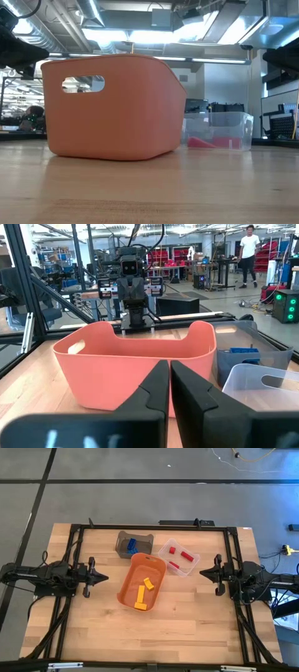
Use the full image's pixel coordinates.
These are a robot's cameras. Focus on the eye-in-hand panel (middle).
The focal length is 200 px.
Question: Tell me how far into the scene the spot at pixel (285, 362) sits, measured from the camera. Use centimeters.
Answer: Approximately 35.2 centimeters.

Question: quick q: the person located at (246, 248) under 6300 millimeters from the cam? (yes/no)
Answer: Yes.

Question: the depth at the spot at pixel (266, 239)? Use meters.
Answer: Approximately 4.775 meters.

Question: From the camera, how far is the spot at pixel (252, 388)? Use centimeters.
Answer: Approximately 33.3 centimeters.

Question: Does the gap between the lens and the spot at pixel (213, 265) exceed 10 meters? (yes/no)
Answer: No.

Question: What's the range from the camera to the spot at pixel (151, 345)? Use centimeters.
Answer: Approximately 46.2 centimeters.

